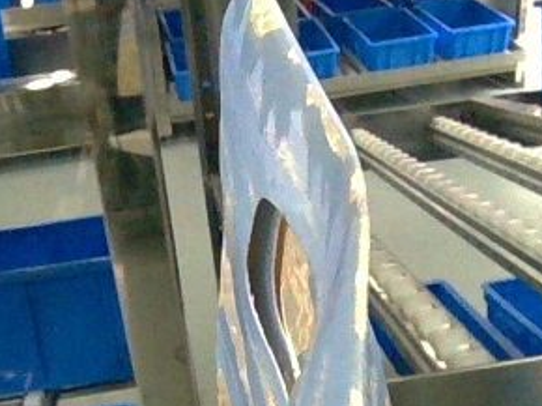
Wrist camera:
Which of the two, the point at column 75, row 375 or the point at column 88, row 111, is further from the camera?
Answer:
I think the point at column 75, row 375.
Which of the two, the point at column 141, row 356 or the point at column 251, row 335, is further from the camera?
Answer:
I think the point at column 141, row 356.
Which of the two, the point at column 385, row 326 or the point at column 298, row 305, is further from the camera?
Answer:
I think the point at column 385, row 326.
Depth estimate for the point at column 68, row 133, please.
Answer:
426 mm, roughly.
